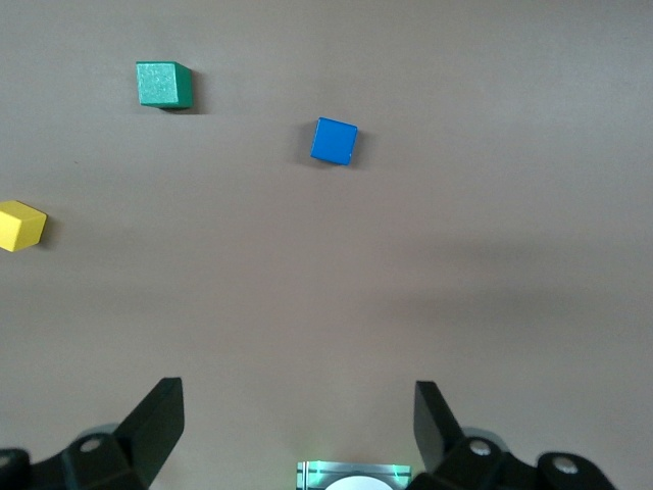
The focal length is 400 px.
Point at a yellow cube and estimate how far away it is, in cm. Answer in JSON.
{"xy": [20, 226], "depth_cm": 51.9}
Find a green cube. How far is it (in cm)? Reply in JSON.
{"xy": [164, 85], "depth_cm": 47.4}
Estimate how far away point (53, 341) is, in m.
0.62
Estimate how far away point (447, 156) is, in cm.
54.2
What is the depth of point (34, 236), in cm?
55.7
